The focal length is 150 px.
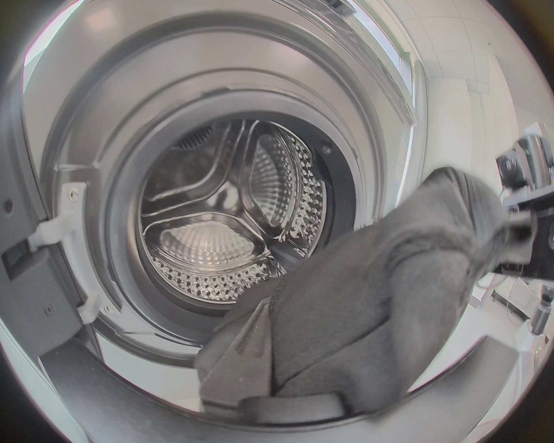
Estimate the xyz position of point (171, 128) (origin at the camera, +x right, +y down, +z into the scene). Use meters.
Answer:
(-0.070, -0.061, 0.076)

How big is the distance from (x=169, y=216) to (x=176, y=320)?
0.289m

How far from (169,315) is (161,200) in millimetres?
296

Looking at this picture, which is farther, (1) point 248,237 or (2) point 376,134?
(1) point 248,237

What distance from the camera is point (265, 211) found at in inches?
18.92

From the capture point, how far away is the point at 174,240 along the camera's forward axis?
0.370 metres

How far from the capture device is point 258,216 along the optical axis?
472 millimetres

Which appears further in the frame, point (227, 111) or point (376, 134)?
point (376, 134)

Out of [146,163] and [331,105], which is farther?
[331,105]

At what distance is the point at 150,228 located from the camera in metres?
0.323

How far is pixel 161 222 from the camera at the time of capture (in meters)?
0.334

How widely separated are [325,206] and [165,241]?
16.60 inches

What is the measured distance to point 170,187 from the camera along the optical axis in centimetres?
32.0

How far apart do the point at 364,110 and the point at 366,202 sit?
14.6cm

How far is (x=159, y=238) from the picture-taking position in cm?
34.8

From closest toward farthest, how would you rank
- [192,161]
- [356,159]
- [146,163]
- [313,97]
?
1. [146,163]
2. [313,97]
3. [356,159]
4. [192,161]

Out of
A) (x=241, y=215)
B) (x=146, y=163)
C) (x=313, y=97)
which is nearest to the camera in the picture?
(x=146, y=163)

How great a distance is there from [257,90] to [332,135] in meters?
0.088

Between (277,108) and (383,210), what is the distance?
0.267 meters

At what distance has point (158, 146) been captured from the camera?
76mm

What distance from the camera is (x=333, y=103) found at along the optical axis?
0.439 ft

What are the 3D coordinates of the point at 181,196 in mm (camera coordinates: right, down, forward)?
(-241, -62, 338)

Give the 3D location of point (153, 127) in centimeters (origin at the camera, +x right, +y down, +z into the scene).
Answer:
(-8.1, -6.2, 7.0)
